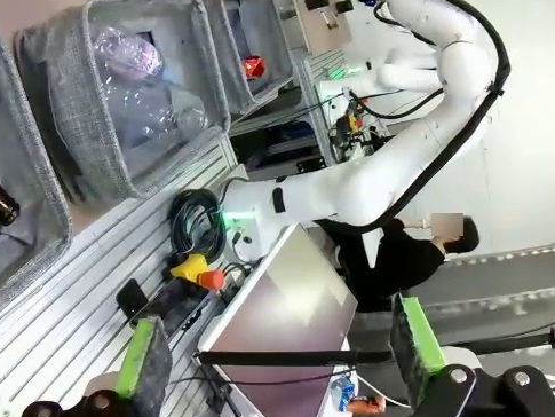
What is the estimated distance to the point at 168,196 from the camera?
827 mm

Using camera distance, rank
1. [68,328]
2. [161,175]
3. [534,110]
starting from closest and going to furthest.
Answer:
[161,175] < [68,328] < [534,110]

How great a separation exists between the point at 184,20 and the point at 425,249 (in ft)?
6.845

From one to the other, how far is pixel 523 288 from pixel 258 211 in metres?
3.213

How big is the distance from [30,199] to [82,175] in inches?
2.69

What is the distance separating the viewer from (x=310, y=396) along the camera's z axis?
93.8 cm

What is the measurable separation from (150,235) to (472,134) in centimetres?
65.3

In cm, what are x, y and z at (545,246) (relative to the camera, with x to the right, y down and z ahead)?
(263.3, 37.3, 347.5)

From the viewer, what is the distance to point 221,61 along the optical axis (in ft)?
2.259

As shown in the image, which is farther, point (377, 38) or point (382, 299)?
point (377, 38)

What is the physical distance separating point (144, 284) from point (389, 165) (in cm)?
52.1

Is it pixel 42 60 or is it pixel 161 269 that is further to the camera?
pixel 161 269

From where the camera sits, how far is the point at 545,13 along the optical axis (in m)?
2.582

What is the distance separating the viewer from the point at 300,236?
49.64 inches

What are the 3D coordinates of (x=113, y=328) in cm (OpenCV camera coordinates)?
(-27.1, 19.9, 63.3)

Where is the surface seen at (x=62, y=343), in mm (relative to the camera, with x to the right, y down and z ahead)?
(-314, 198, 529)

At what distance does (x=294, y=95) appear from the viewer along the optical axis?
2036 millimetres

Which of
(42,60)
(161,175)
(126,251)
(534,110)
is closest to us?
(42,60)

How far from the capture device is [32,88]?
383mm

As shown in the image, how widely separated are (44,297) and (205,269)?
1.116ft

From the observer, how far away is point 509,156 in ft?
10.620

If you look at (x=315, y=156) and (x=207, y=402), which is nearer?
(x=207, y=402)

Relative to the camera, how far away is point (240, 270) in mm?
1014
